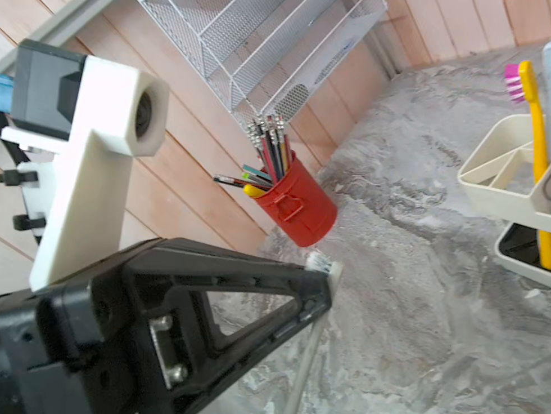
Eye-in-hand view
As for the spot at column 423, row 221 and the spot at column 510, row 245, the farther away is the spot at column 423, row 221.
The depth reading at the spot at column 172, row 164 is 70.1 centimetres.
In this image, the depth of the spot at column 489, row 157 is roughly 29.8 centimetres.
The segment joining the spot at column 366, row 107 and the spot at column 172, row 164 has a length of 43.3 centimetres.
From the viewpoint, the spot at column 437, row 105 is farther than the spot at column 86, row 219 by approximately 45.6 centimetres.
